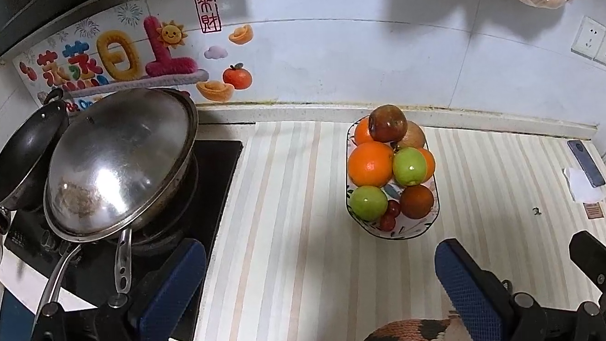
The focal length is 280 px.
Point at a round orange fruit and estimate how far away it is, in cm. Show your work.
Location: (371, 160)
Endpoints: (347, 162), (392, 165)
Span in the image = √((392 - 347)² + (165 - 162)²) = 45 px
Actual span ≈ 7.2 cm
Distance = focal length × actual span / span in the image = 280 × 7.2 / 45 = 44.8 cm
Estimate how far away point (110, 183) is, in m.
0.30
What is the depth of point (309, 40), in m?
0.46
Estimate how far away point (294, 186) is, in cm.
49.9
